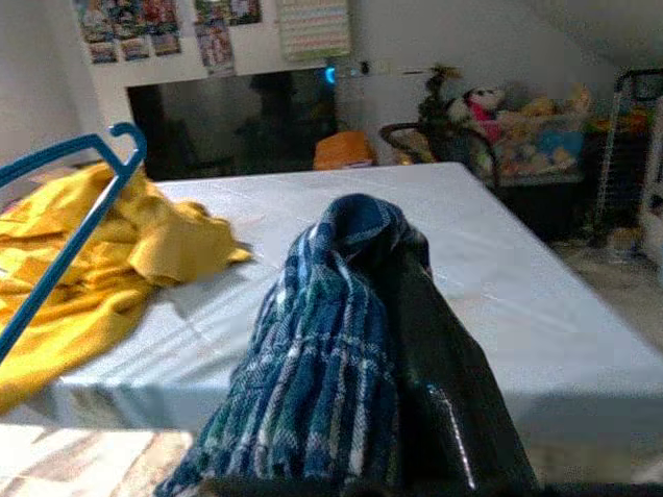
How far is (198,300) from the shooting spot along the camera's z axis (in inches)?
14.23

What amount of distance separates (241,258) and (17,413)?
0.216 m

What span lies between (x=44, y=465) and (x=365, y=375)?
4.990ft

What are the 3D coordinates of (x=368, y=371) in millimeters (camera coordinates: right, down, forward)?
(6, 19, 66)

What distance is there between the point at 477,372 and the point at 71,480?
56.41 inches

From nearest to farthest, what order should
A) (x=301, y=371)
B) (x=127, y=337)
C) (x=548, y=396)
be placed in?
(x=301, y=371) → (x=548, y=396) → (x=127, y=337)

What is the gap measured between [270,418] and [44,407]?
12.00 inches

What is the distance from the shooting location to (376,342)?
0.068 m

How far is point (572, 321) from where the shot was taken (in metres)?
0.283

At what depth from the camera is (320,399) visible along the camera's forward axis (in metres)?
0.062

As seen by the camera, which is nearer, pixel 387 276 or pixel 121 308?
pixel 387 276

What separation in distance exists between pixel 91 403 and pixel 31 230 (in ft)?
0.687

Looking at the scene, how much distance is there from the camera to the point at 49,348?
1.024ft

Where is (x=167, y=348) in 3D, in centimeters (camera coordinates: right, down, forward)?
(-11.7, 7.1, 30.1)

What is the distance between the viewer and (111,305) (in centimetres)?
34.8

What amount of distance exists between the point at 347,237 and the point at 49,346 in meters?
0.328

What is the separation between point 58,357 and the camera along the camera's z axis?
300mm

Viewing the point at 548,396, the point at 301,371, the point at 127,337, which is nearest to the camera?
the point at 301,371

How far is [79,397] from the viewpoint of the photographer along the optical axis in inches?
11.07

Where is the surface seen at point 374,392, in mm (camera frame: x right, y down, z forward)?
(7, 22, 65)

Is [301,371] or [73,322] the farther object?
[73,322]

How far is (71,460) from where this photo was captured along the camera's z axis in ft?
3.965

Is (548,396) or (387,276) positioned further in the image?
(548,396)
